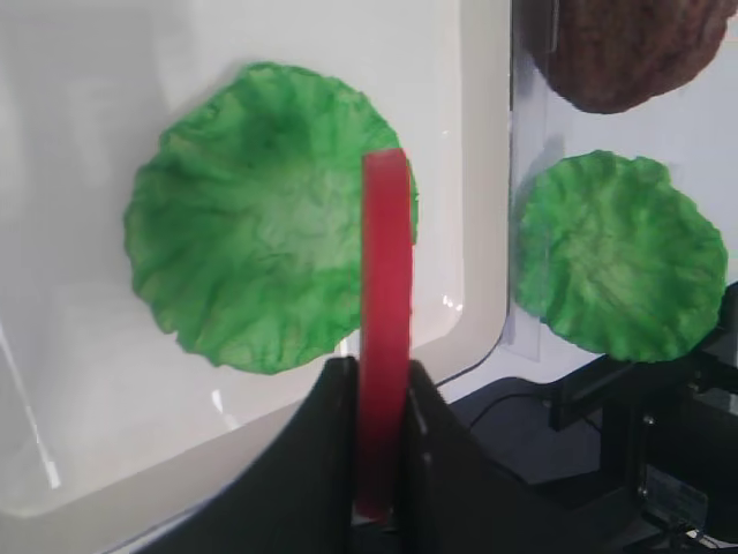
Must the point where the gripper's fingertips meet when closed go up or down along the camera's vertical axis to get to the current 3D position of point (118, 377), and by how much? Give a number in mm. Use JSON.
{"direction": "down", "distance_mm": 20}

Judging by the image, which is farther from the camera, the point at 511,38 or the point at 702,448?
the point at 702,448

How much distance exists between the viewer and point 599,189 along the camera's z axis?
0.31 m

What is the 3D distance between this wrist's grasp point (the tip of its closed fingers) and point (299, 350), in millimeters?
120

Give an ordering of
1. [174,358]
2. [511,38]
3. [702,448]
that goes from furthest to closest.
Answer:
[702,448] > [511,38] > [174,358]

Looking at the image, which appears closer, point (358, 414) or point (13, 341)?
point (358, 414)

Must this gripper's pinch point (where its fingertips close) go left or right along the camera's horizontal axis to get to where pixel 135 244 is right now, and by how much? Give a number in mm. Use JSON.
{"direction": "left", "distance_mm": 79}

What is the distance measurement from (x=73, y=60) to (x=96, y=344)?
100 millimetres

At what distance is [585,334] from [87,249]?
27.2 centimetres

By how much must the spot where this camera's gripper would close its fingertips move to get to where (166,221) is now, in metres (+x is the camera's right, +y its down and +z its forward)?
(-0.070, -0.038, 0.072)

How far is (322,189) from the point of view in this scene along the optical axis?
0.23 meters

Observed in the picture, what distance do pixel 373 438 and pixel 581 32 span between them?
0.23 meters

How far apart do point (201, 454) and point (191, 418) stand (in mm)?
17

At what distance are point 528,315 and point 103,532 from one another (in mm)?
237

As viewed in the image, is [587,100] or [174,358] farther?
[587,100]

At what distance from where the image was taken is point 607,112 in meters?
0.26

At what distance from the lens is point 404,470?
92 mm

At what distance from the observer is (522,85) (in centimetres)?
27.8

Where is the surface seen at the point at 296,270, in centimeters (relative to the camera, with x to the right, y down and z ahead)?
(-3.0, 0.8, 22.9)

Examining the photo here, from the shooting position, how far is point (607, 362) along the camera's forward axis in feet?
1.53

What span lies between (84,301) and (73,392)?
0.114 ft

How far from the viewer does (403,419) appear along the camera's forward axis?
0.305 feet

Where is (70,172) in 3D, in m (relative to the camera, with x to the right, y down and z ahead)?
(-0.102, -0.027, 0.194)

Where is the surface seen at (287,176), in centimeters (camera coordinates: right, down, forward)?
(-3.2, -2.9, 21.8)

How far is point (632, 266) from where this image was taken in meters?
0.30

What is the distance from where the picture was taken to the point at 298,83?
0.21 m

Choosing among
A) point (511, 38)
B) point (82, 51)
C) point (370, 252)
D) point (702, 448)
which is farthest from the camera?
point (702, 448)
